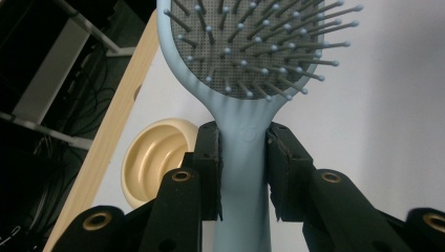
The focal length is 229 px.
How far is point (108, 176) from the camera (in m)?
0.379
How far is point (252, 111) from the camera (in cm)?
9.2
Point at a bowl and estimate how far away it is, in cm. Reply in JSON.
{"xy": [157, 157], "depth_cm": 27.6}
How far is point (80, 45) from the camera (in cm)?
157.7
